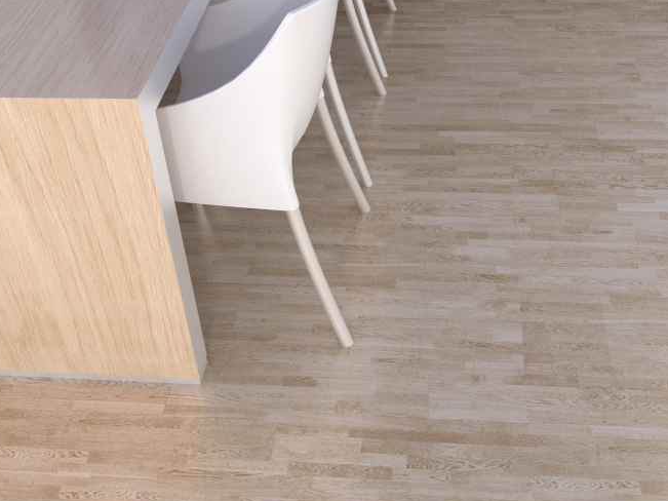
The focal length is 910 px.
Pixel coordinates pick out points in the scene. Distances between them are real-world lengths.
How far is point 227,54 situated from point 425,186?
67cm

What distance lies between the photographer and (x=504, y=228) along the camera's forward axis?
7.60ft

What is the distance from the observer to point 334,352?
203 cm

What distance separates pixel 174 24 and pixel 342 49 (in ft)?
4.68

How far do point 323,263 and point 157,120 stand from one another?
0.67m

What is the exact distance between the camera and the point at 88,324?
6.23 ft

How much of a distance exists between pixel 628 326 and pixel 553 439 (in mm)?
371

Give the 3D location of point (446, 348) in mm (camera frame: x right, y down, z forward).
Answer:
(249, 216, 2020)

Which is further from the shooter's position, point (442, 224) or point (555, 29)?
point (555, 29)

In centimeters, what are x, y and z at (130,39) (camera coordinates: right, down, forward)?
(-38, -39, 168)

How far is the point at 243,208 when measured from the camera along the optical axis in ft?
8.02

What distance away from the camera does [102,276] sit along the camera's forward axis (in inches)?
70.8

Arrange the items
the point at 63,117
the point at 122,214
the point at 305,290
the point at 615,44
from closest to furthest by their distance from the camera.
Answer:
1. the point at 63,117
2. the point at 122,214
3. the point at 305,290
4. the point at 615,44

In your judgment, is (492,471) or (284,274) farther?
(284,274)

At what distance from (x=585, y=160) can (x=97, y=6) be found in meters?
1.39

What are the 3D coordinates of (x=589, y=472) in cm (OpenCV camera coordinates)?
(49, 42, 176)

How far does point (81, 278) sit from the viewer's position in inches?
71.3

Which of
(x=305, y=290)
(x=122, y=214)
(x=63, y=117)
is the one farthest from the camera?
(x=305, y=290)

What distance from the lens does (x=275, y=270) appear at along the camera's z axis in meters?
2.25

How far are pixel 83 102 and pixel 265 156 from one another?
0.37 m

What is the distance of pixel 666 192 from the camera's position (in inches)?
94.1

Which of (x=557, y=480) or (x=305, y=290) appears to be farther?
(x=305, y=290)

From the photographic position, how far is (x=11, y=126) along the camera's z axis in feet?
5.19
